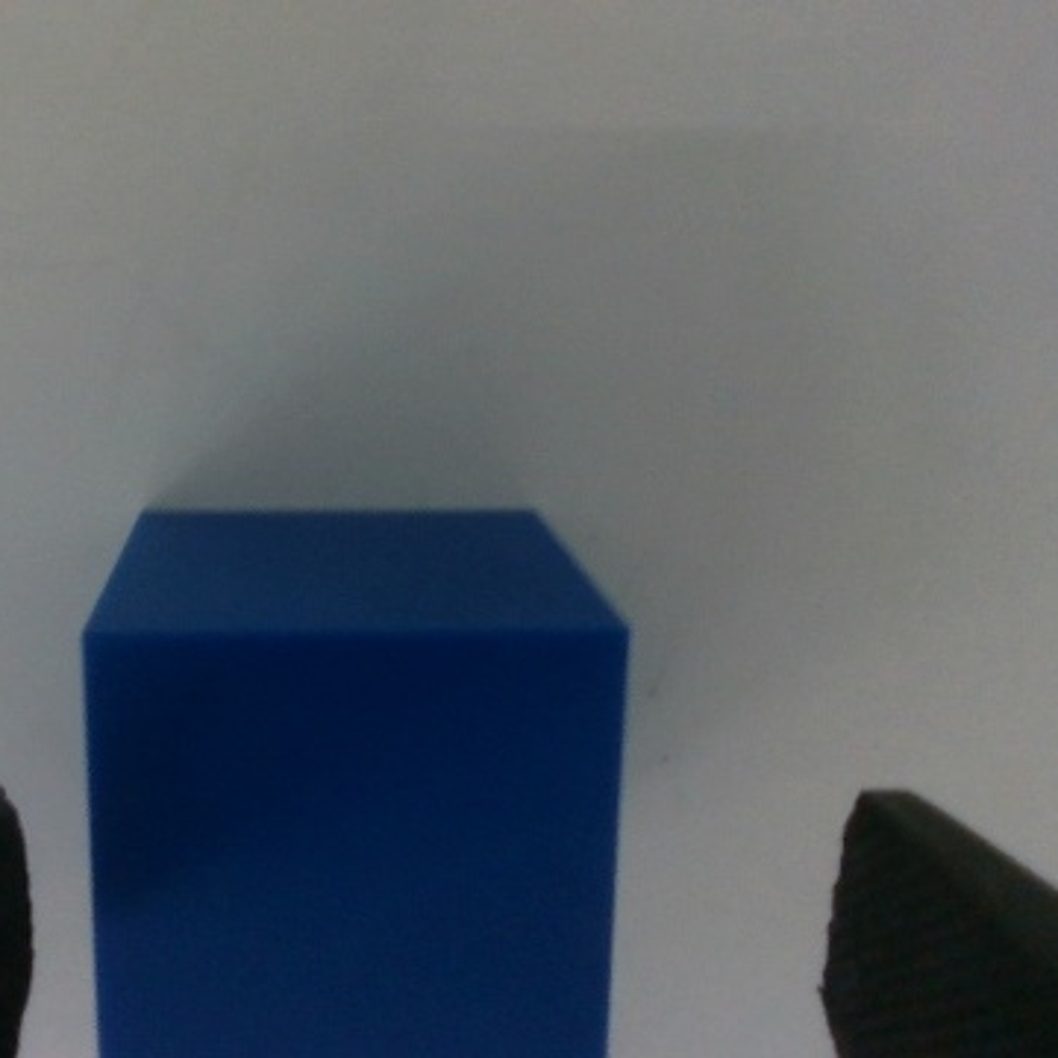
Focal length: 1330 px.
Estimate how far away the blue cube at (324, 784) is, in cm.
13.6
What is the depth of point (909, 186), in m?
0.16
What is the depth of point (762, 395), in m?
0.17
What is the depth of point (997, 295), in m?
0.17
